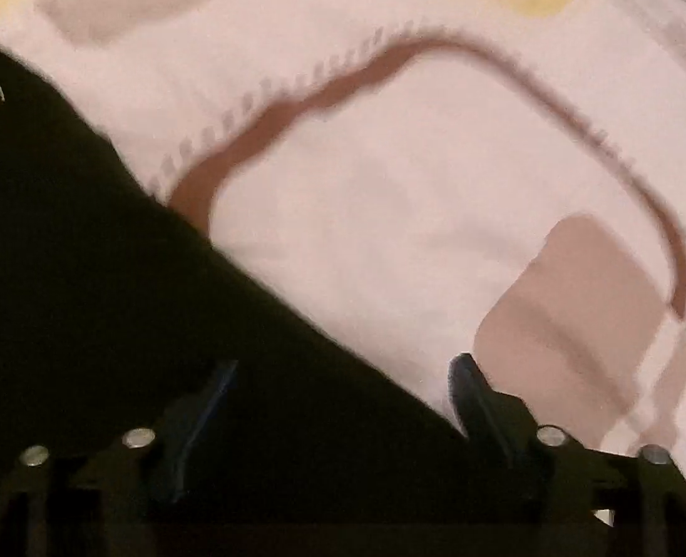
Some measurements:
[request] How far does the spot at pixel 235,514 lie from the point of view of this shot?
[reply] 102 mm
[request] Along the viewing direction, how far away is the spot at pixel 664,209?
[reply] 178 mm
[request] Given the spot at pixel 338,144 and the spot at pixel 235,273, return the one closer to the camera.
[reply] the spot at pixel 235,273
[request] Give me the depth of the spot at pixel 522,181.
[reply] 167 mm
